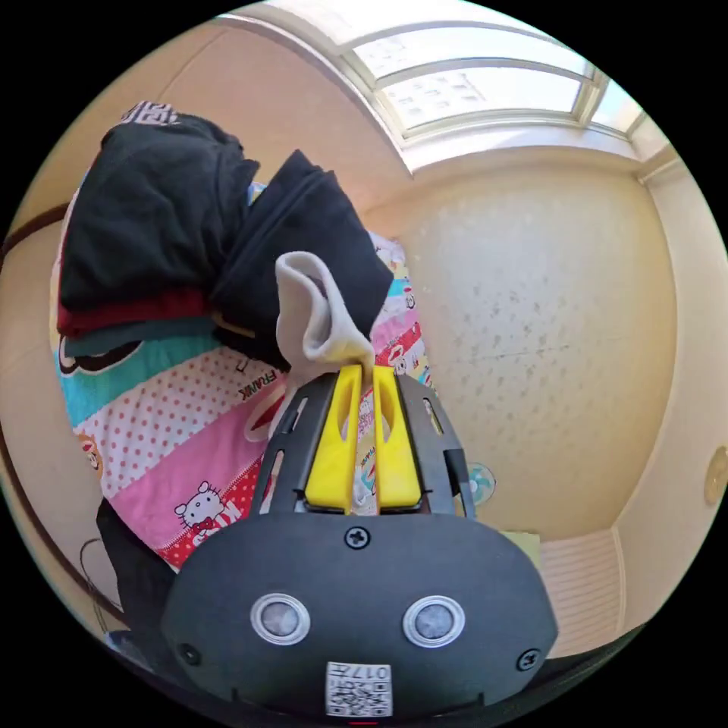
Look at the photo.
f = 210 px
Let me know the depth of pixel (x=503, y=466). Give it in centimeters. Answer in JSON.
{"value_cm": 141.2}
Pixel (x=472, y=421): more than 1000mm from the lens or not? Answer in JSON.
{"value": true}
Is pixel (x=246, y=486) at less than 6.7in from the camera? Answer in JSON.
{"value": false}
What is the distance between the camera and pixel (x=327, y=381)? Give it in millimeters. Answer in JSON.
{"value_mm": 107}
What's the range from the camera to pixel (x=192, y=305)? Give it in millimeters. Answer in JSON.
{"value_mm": 186}
